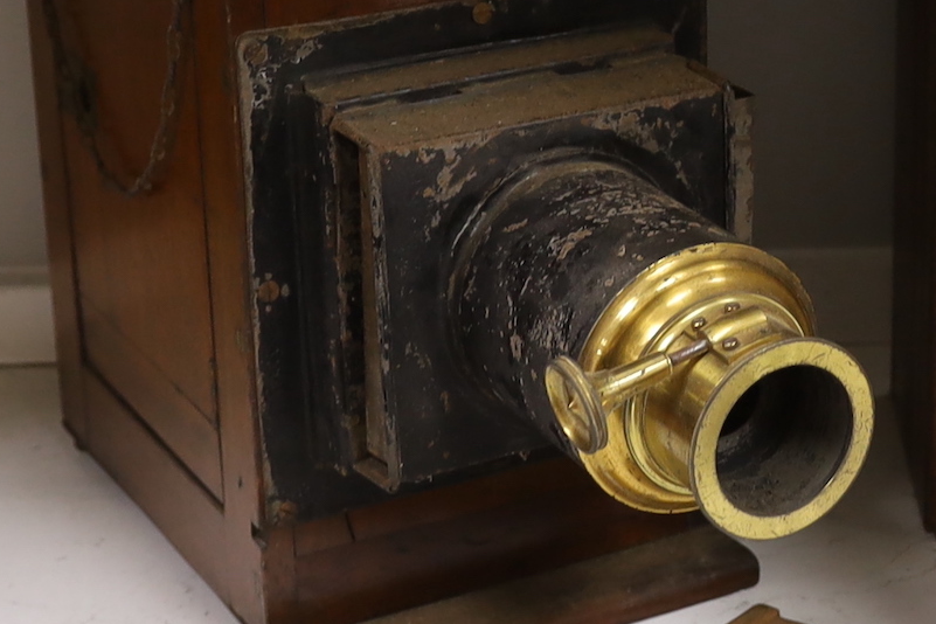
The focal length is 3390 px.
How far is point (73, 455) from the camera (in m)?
1.43
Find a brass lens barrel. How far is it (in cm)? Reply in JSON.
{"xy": [660, 352], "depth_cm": 112.4}
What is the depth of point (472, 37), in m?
1.22
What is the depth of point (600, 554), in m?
1.32
